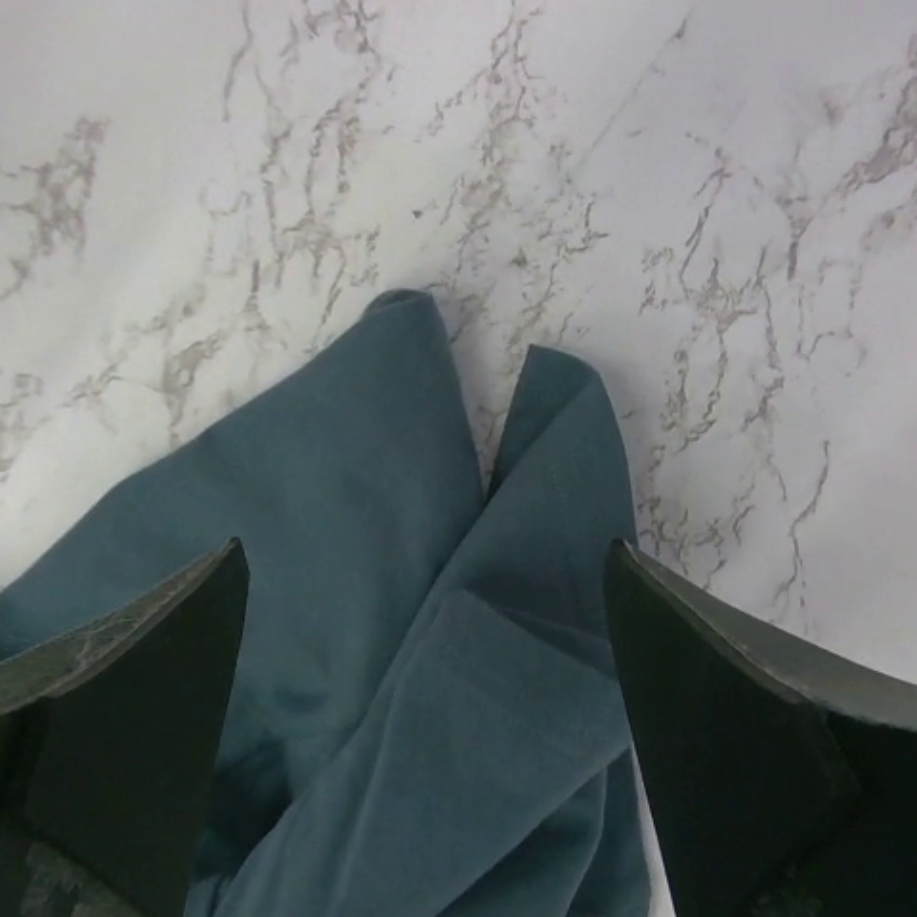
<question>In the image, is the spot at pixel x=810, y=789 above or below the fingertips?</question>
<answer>Below.</answer>
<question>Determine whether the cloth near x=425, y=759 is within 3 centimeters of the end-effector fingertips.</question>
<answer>No.</answer>
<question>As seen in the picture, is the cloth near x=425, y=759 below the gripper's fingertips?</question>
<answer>Yes.</answer>
